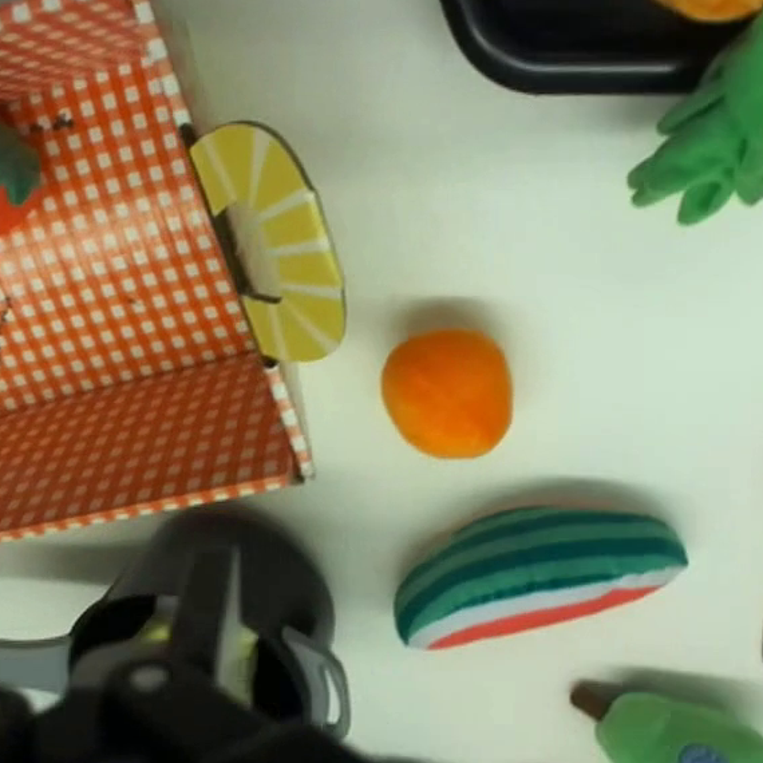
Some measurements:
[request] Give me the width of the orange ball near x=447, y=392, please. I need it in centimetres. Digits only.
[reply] 5.3
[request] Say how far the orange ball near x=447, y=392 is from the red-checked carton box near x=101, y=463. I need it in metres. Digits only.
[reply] 0.143
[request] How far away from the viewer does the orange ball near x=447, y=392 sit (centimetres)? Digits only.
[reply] 39.1
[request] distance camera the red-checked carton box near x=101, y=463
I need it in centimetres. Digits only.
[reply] 40.1
